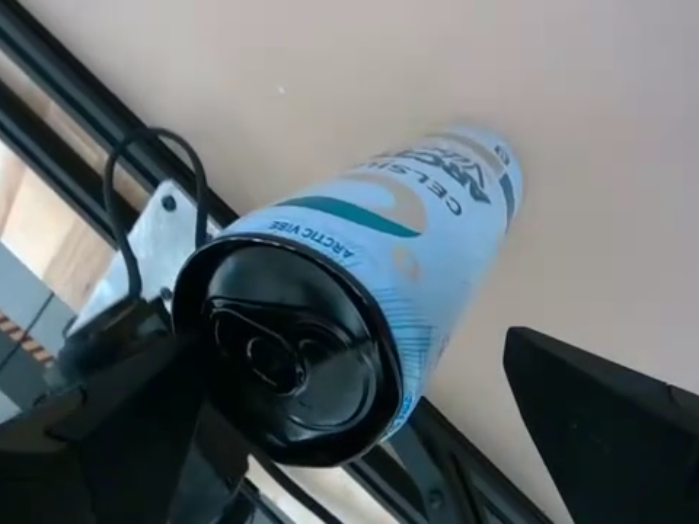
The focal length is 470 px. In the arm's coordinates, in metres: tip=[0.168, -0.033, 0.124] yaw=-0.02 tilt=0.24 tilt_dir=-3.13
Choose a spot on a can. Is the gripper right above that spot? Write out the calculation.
Can: at (325, 291)
Going straight down, the gripper lands at: (358, 349)
Error right in the picture ≈ -0.003 m
Error up in the picture ≈ 0.022 m
Picture right, in the arm's axes = (cos(yaw), sin(yaw)) = (cos(-0.02), sin(-0.02)) = (1.000, -0.020)
Picture up, in the arm's axes = (-sin(yaw), cos(yaw)) = (0.020, 1.000)
Move = error right × picture right + error up × picture up = -0.003 × (1.000, -0.020) + 0.022 × (0.020, 1.000) = (-0.003, 0.022) m
Goal = tip + move = (0.168, -0.033) + (-0.003, 0.022) = (0.165, -0.011) m
Length of the move = √((-0.003)² + 0.022²) = 0.022 m
Lined up (within 0.02 m)? 0.022 ≥ 0.02, so no
